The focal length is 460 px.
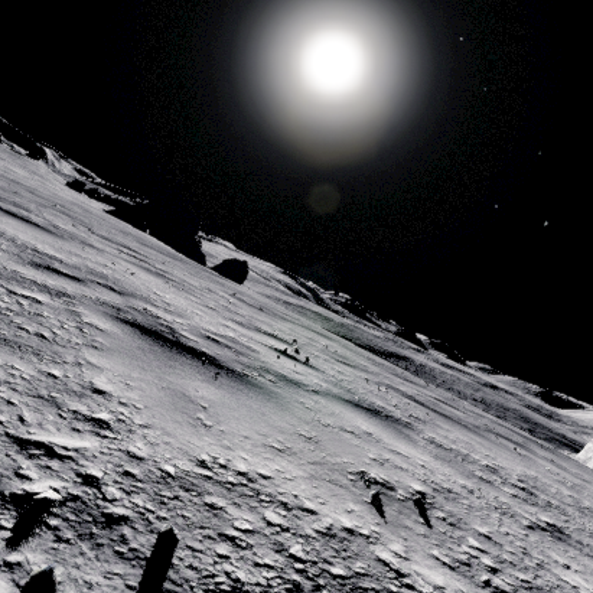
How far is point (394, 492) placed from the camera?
229 centimetres

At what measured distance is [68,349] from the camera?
2.19 meters

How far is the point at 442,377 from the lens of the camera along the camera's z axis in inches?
2817

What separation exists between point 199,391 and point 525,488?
3.04 metres

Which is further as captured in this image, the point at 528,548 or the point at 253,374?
the point at 253,374

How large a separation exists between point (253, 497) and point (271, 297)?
76476 millimetres

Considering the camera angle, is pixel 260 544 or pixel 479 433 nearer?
pixel 260 544

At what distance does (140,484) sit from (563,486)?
200 inches

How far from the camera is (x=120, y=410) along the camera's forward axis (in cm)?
183

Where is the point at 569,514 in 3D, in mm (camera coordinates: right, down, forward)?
(2141, 1677, 3756)

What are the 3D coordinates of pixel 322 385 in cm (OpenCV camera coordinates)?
(24, 75, 412)

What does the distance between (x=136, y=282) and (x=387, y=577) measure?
4.15m

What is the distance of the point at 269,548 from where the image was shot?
1403 mm

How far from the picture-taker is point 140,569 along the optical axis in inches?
43.9

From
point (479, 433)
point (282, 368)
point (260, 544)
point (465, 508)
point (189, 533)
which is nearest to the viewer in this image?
point (189, 533)

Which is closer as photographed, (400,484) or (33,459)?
(33,459)

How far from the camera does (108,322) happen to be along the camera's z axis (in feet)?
9.68

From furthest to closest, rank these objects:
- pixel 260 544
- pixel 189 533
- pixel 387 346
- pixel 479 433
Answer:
pixel 387 346
pixel 479 433
pixel 260 544
pixel 189 533

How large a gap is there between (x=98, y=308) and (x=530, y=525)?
118 inches

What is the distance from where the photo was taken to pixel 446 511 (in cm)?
236

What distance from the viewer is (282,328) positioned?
24.9 feet

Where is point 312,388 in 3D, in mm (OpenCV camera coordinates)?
(138, 711, 3794)

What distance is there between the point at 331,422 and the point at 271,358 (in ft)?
4.45
